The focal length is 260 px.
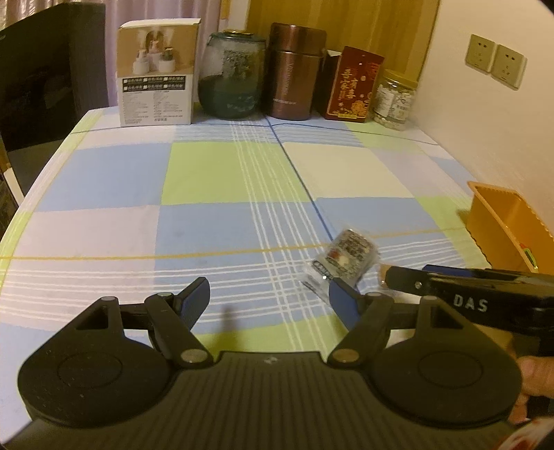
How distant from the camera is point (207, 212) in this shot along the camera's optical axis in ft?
0.881

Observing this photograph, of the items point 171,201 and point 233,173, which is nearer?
point 171,201

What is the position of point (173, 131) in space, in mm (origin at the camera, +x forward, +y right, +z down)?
(393, -160, -146)

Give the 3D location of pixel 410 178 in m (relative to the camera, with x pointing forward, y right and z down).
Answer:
(0.393, 0.241, -0.070)

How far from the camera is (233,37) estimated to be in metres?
0.357

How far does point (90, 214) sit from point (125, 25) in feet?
1.026

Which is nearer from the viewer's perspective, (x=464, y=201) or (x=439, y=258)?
(x=439, y=258)

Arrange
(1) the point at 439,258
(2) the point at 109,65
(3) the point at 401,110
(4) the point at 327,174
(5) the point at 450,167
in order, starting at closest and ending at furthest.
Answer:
(1) the point at 439,258
(4) the point at 327,174
(5) the point at 450,167
(3) the point at 401,110
(2) the point at 109,65

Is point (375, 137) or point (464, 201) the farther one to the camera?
point (375, 137)

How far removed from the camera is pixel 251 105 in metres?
0.445

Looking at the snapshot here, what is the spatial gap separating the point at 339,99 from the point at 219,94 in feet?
0.812

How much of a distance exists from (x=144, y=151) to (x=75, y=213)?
0.146m

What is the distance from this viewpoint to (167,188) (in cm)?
28.6

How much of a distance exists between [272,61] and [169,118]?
0.218m

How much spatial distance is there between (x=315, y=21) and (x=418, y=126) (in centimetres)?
41.7

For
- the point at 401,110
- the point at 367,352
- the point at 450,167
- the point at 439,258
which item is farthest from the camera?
the point at 401,110

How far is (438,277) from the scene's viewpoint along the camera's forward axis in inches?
5.47

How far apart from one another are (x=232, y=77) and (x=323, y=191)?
0.846ft

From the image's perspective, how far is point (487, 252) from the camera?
0.878ft

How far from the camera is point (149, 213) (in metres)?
0.252

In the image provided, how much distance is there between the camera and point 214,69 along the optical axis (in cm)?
39.0

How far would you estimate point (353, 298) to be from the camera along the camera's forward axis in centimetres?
10.7

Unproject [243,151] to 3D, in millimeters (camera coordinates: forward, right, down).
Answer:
(375, -38, -101)
